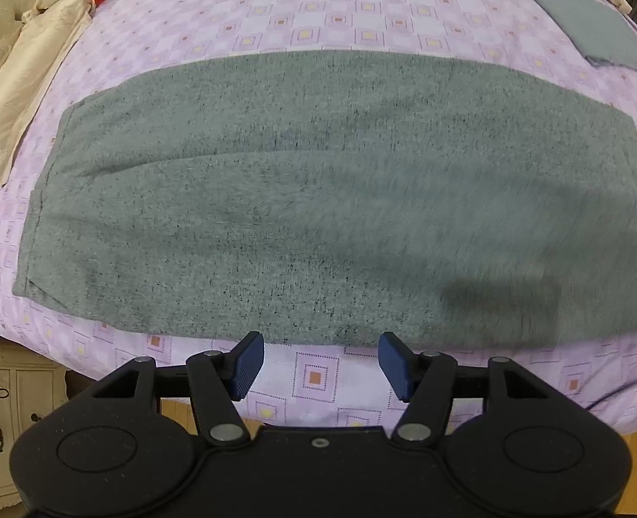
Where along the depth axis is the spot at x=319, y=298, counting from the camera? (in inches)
9.4 in
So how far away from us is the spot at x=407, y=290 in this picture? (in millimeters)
227 mm
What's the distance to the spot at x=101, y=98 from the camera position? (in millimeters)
328 mm
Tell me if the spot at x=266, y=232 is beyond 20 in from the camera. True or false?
false
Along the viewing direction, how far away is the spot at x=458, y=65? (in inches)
10.4 in
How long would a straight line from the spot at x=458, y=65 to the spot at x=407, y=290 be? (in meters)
0.245 m
